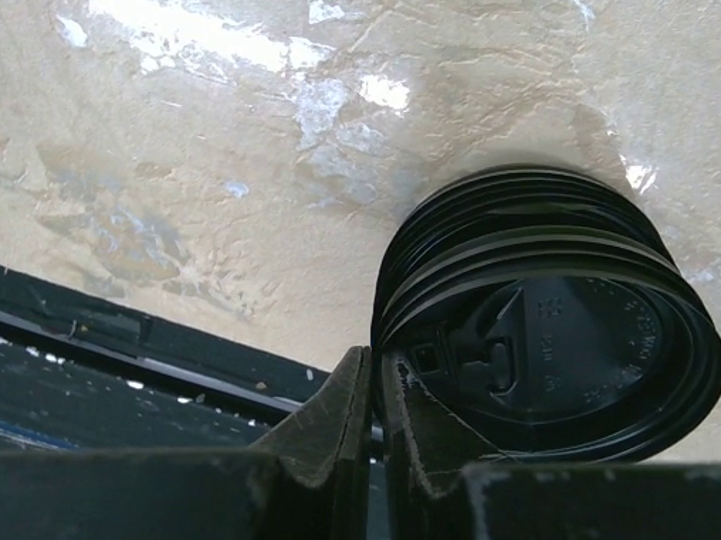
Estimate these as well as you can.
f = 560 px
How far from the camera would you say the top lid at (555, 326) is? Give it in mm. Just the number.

151

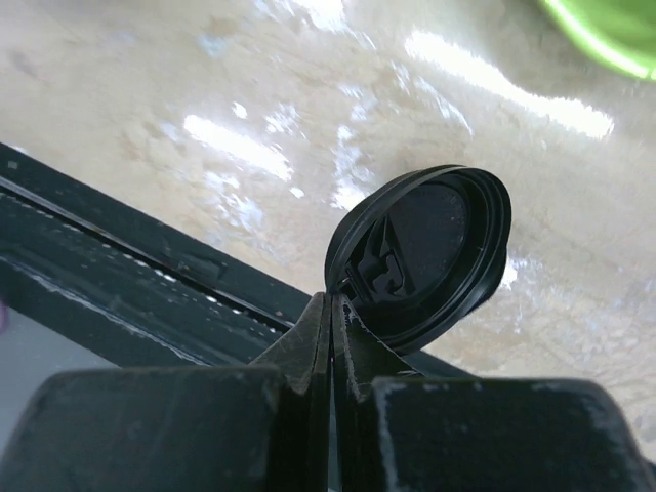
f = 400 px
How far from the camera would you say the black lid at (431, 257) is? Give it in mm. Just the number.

181

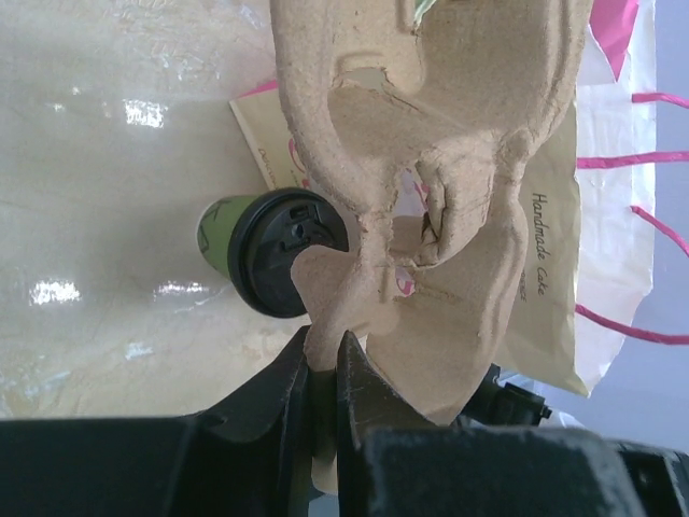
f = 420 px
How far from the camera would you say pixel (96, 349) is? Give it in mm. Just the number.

318

